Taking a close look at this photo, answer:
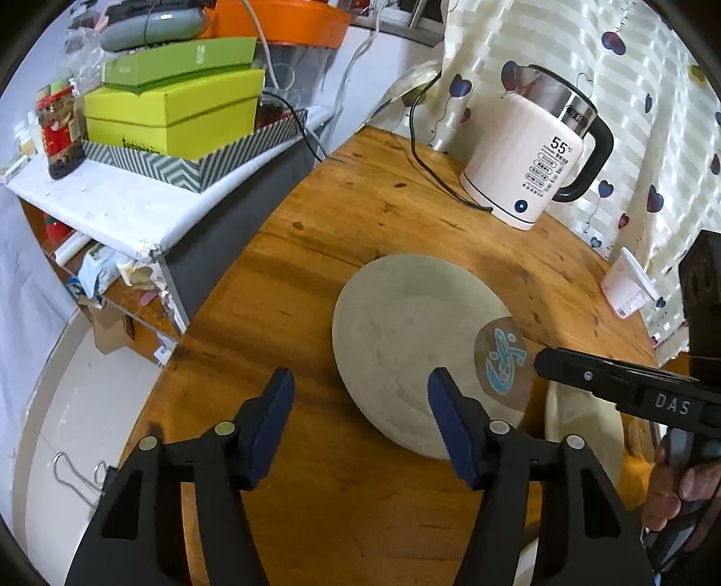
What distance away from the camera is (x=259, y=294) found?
17.7cm

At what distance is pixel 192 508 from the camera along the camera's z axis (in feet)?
0.300

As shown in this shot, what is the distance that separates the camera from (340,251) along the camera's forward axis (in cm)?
22.0

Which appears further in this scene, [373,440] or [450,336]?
[450,336]

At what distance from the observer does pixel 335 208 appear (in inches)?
9.94

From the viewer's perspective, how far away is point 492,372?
0.173 metres

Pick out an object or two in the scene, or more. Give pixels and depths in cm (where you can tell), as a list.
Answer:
- beige plate (405, 325): 18.0 cm
- white cup (626, 293)
- white electric kettle (532, 171): 28.6 cm
- round wooden table (360, 216): 25.5 cm

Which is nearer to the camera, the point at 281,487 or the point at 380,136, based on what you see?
the point at 281,487

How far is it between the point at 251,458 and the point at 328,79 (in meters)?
0.627

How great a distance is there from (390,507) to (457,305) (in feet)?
0.483

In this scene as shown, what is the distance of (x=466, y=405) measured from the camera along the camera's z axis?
8.3 cm

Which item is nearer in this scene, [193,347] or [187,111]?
[193,347]

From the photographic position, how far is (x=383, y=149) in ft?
1.258

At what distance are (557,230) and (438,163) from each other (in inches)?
10.98

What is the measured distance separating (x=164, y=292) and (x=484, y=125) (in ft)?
2.276

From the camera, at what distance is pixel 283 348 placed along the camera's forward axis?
6.31 inches

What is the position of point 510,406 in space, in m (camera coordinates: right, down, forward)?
(0.101, 0.069, 0.154)

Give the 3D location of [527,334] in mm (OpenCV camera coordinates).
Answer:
(160, 30, 227)
